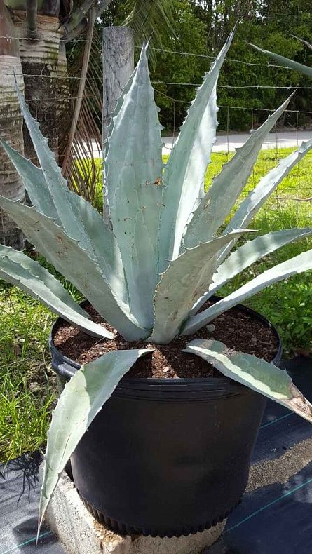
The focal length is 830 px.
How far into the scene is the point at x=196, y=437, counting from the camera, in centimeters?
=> approx. 159.8 centimeters
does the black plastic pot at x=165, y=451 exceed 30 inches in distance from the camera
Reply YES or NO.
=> YES
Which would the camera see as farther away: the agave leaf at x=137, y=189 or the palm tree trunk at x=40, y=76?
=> the palm tree trunk
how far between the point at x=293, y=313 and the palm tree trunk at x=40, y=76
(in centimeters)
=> approx. 133.8 centimeters
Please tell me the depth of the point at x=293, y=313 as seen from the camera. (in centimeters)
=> approx. 263.5 centimeters
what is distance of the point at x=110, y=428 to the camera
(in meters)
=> approx. 1.609 meters
